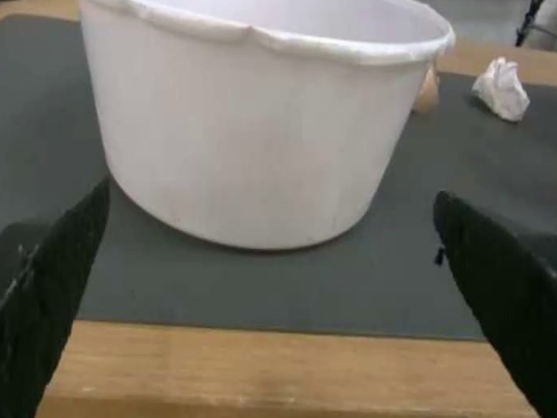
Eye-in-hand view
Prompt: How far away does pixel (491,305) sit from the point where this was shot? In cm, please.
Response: About 10.2 cm from the camera.

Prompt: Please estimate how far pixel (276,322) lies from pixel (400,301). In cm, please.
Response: I'd say 6.9 cm.

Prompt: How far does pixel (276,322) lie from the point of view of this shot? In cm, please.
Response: Roughly 18.5 cm.

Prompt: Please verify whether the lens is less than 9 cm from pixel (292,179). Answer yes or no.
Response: No

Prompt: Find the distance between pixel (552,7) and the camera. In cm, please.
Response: About 195.4 cm from the camera.

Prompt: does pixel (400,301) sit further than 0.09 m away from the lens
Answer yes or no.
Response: Yes

